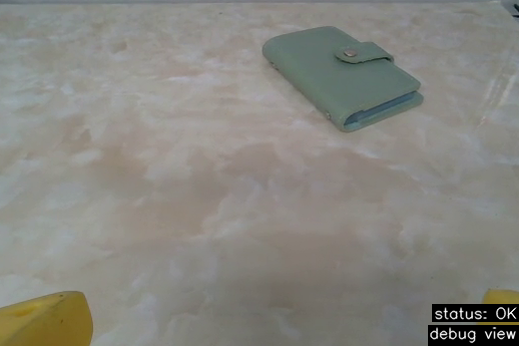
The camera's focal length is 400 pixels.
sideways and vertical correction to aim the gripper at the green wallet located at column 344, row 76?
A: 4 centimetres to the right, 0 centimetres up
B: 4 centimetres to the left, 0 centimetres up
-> A
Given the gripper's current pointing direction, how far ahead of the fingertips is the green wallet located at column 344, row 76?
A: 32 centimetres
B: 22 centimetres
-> B
